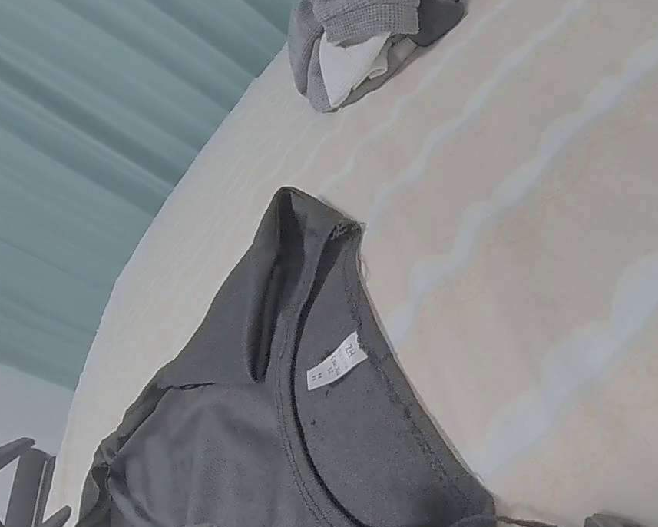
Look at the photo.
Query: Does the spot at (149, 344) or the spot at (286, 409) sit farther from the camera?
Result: the spot at (149, 344)
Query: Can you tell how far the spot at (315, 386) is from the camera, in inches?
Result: 7.2 in
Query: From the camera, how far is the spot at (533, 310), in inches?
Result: 4.7 in
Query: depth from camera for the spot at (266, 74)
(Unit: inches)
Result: 41.5 in
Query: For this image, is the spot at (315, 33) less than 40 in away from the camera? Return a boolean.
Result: true
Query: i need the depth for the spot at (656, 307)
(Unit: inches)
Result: 3.4 in
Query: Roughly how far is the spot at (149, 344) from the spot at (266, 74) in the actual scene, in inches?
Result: 31.9 in
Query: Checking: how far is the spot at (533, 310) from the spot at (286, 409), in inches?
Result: 5.0 in
